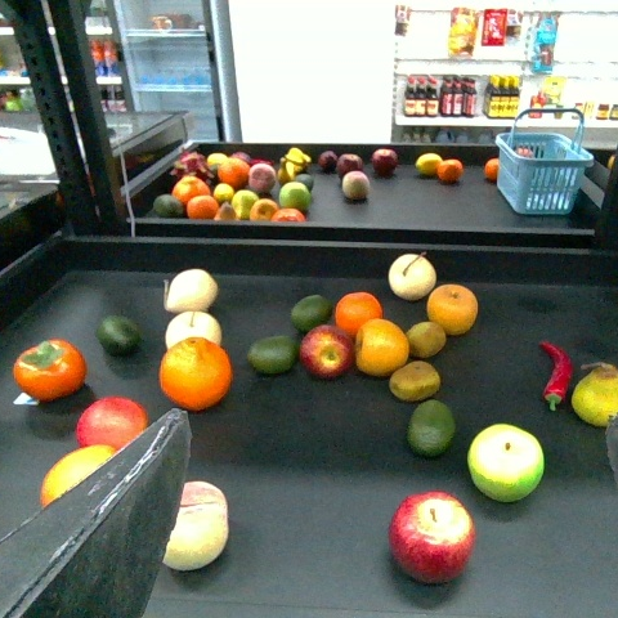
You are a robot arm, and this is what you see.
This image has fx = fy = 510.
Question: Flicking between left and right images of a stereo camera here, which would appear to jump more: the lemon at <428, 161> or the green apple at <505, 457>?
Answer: the green apple

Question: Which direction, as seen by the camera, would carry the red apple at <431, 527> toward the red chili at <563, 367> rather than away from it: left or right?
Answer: right

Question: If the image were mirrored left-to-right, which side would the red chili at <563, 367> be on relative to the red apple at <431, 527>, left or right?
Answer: left

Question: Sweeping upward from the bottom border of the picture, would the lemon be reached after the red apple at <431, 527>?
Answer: yes

